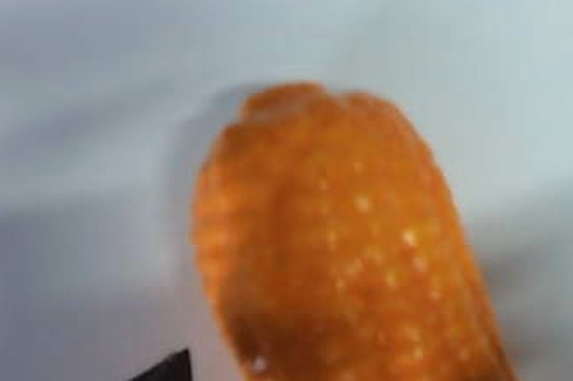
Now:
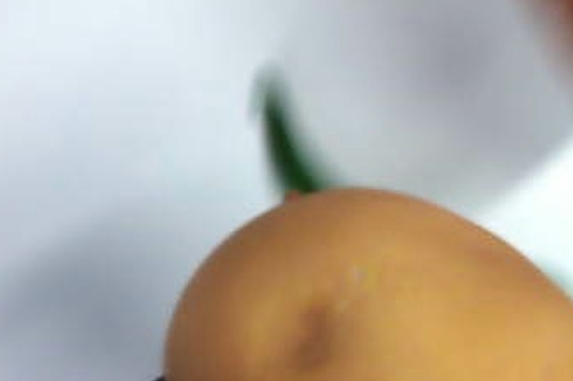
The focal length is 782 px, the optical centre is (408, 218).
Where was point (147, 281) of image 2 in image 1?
out of view
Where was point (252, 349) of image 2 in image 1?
moved
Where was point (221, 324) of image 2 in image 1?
moved
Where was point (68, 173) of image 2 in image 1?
out of view
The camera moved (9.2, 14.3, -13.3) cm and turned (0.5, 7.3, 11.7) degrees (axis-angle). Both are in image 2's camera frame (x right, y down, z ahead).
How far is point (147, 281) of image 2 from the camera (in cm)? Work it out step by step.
Match in image 1: out of view, so can't triangulate
Depth ≈ 28.8 cm
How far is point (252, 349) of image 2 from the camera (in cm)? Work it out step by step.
Match in image 1: it moved, so can't triangulate
Depth ≈ 9.6 cm
